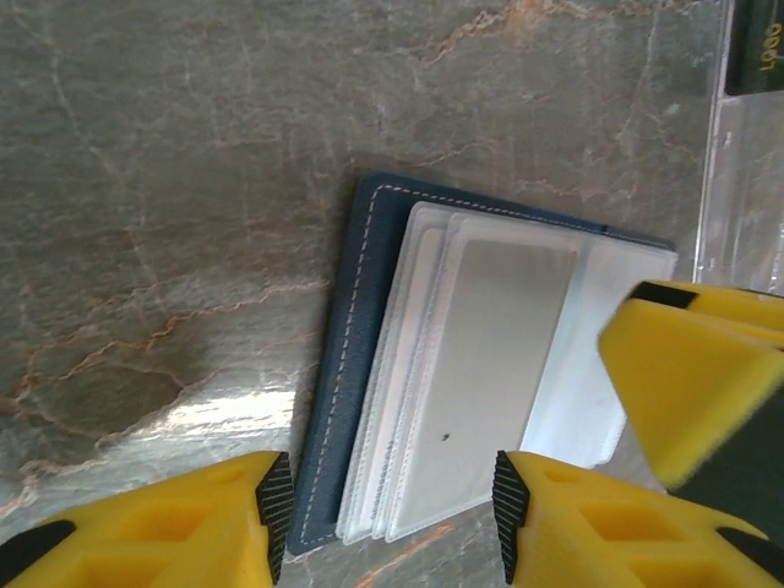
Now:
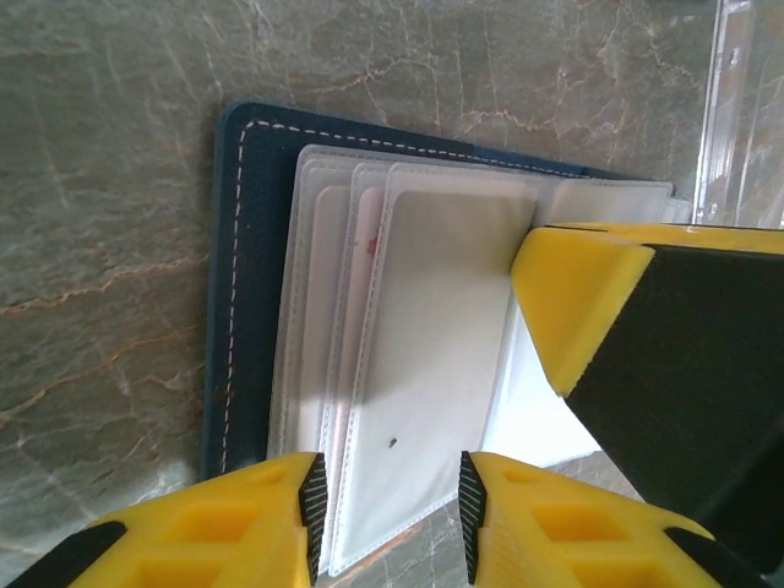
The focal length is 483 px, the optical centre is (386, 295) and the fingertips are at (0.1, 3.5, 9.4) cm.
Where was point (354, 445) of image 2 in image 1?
[418, 439]
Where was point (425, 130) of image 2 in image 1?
[487, 194]
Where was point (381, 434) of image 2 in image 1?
[437, 429]
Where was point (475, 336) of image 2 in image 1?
[522, 353]
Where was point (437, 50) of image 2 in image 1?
[498, 136]
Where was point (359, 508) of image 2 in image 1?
[414, 490]
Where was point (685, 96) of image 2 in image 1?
[686, 169]
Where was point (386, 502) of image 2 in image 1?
[437, 488]
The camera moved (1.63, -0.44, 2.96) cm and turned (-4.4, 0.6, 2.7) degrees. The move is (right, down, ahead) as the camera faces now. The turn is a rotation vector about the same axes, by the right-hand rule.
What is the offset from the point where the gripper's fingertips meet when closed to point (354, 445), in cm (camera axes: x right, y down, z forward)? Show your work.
In image 1: (418, 439)
Lens distortion: small
With the camera's turn undone = (418, 439) rotated by (4.4, -0.6, -2.7) degrees = (418, 398)
Parallax in x = 418 - 354 = 64 px
Pixels from centre = 418 - 386 = 32 px
Depth = (focal length · move right - pixels from centre · move ahead) / parallax = (483 · 1.63 - 32 · 2.96) / 64 = (787.29 - 94.72) / 64 = 692.57 / 64 = 10.8 cm
Right of the camera = (x - centre x) · depth / focal length = (354 - 386) · 10.8 / 483 = -0.7 cm
Down from the camera = (y - centre y) · depth / focal length = (445 - 295) · 10.8 / 483 = 3.4 cm
Offset = (right, down, depth) - fingertips = (-0.7, 3.4, 10.8) - (0.1, 3.5, 9.4) = (-0.8, -0.1, 1.4) cm
Between the fingers? maybe
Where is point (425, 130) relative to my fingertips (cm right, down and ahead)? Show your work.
In image 1: (487, 194)
Lens distortion: small
With the camera's turn undone = (487, 194) rotated by (4.4, -0.6, -2.7) degrees = (478, 150)
Parallax in x = 478 - 425 = 53 px
Pixels from centre = 478 - 386 = 92 px
Depth = (focal length · move right - pixels from centre · move ahead) / parallax = (483 · 1.63 - 92 · 2.96) / 53 = (787.29 - 272.32) / 53 = 514.97 / 53 = 9.7 cm
Right of the camera = (x - centre x) · depth / focal length = (425 - 386) · 9.7 / 483 = 0.8 cm
Down from the camera = (y - centre y) · depth / focal length = (130 - 295) · 9.7 / 483 = -3.3 cm
Offset = (right, down, depth) - fingertips = (0.8, -3.3, 9.7) - (0.1, 3.5, 9.4) = (0.7, -6.8, 0.3) cm
Between the fingers? no
